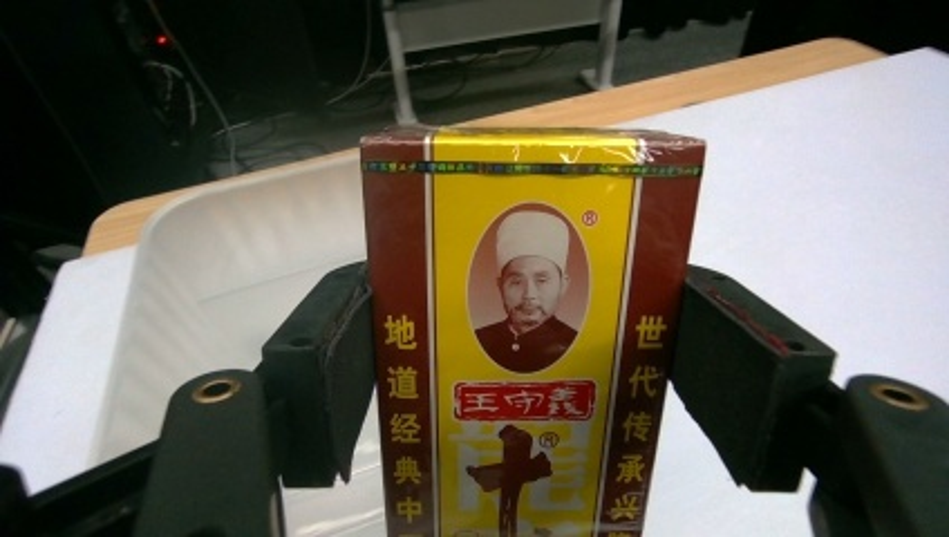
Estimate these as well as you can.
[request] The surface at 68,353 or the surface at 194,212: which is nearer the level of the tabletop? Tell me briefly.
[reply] The one that's lower is the surface at 68,353.
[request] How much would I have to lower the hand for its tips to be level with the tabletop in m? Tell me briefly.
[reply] The fingertips are 0.140m off the tabletop.
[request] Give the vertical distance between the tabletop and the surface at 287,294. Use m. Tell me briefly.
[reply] Relative to the tabletop, the height of the surface at 287,294 is 0.053m.
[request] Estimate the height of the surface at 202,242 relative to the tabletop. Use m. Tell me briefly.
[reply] The surface at 202,242 is 0.071m above the tabletop.
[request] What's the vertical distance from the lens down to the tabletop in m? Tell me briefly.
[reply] The lens's height over the tabletop is 0.228m.
